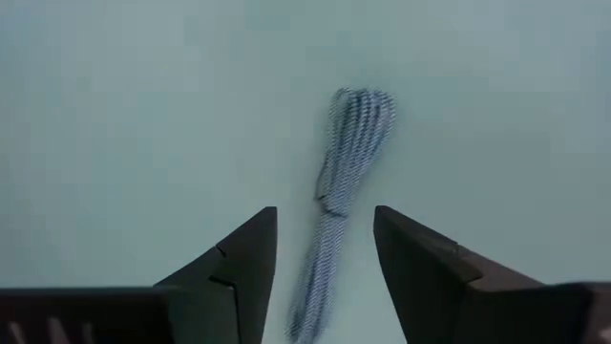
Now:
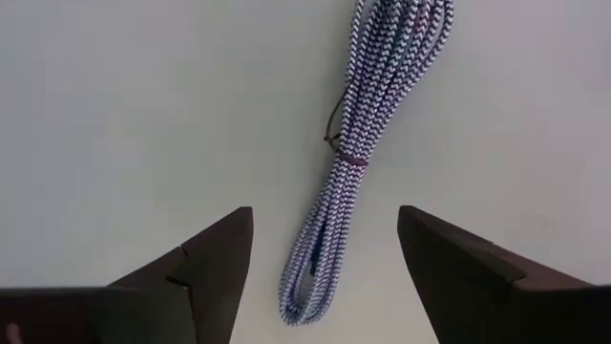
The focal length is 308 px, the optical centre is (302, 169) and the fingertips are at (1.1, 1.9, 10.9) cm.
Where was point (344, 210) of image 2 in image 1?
[332, 250]
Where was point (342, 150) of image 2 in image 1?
[327, 207]
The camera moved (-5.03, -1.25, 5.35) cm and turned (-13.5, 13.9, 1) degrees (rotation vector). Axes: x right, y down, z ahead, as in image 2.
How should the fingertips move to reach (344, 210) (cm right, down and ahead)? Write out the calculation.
Match in image 1: (332, 250)
Lens distortion: small
With the camera's turn undone = (332, 250) rotated by (13.5, -13.9, -1) degrees = (258, 176)
Parallax in x = 258 - 344 = -86 px
Pixels from centre = 258 - 302 = -44 px
Depth = (focal length * move right - pixels from centre * move ahead) / parallax = (308 * (-5.03) - (-44) * 5.35) / (-86) = (-1549.24 - (-235.4)) / (-86) = -1313.84 / (-86) = 15.3 cm
Right of the camera = (x - centre x) * depth / focal length = (344 - 302) * 15.3 / 308 = 2.1 cm
Down from the camera = (y - centre y) * depth / focal length = (210 - 169) * 15.3 / 308 = 2.0 cm
Offset = (right, down, depth) - fingertips = (2.1, 2.0, 15.3) - (1.1, 1.9, 10.9) = (1.0, 0.1, 4.4) cm
Would the fingertips close on that exact spot? no
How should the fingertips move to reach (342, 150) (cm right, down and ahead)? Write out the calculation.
Match in image 1: (327, 207)
Lens distortion: small
With the camera's turn undone = (327, 207) rotated by (13.5, -13.9, -1) degrees = (251, 134)
Parallax in x = 251 - 342 = -91 px
Pixels from centre = 251 - 302 = -51 px
Depth = (focal length * move right - pixels from centre * move ahead) / parallax = (308 * (-5.03) - (-51) * 5.35) / (-91) = (-1549.24 - (-272.85)) / (-91) = -1276.39 / (-91) = 14.0 cm
Right of the camera = (x - centre x) * depth / focal length = (342 - 302) * 14.0 / 308 = 1.8 cm
Down from the camera = (y - centre y) * depth / focal length = (150 - 169) * 14.0 / 308 = -0.9 cm
Offset = (right, down, depth) - fingertips = (1.8, -0.9, 14.0) - (1.1, 1.9, 10.9) = (0.7, -2.8, 3.1) cm
Would the fingertips close on that exact spot? no
